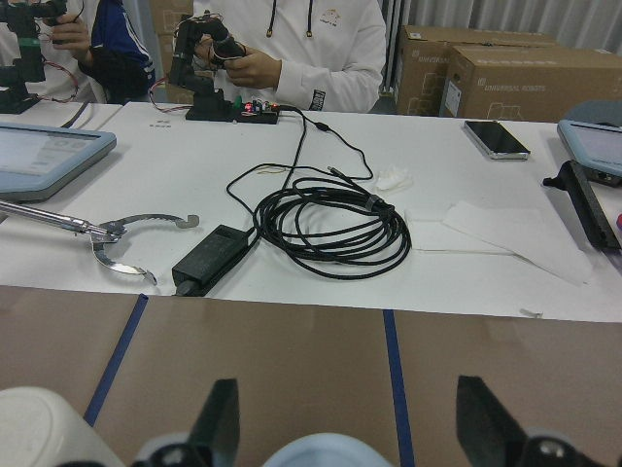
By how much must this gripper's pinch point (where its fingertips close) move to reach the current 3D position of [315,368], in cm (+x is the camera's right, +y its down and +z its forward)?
(-1.0, 5.6, 22.1)

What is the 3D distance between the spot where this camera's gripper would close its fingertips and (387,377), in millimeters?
229

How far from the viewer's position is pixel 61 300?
43.3 cm

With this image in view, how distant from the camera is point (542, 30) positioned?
115.55 inches

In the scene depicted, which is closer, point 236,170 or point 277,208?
point 277,208

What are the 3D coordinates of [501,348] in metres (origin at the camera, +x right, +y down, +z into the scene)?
(0.167, 0.103, 0.403)

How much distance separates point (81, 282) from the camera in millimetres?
562

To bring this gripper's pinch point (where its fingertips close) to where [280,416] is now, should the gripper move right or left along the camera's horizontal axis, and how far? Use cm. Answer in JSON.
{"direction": "left", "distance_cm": 3.7}

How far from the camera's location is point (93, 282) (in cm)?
56.3

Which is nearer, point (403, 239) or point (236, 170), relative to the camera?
point (403, 239)

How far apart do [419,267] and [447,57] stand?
2.356m

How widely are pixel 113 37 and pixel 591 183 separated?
127.6cm

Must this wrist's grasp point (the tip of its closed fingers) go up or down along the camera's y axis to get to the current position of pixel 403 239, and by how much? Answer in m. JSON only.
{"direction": "up", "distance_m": 0.049}

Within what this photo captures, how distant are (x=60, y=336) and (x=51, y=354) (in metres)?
0.020

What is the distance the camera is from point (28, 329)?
15.89 inches

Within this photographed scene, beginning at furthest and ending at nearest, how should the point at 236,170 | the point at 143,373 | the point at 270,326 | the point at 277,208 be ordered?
the point at 236,170 → the point at 277,208 → the point at 270,326 → the point at 143,373

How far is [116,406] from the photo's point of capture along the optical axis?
1.138 ft

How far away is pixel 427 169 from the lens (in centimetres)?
81.9

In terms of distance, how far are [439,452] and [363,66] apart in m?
1.112

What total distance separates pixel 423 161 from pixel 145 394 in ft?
2.139

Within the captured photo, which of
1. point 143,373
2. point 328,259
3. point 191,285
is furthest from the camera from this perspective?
point 328,259

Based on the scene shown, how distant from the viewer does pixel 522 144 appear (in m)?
0.914

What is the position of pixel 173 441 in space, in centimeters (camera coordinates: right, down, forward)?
(-10.1, 15.0, 32.7)

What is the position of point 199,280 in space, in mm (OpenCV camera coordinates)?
(-134, 56, 533)

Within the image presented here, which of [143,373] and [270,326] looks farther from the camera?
[270,326]

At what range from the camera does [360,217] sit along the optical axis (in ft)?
2.260

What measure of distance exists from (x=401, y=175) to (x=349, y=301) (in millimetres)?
323
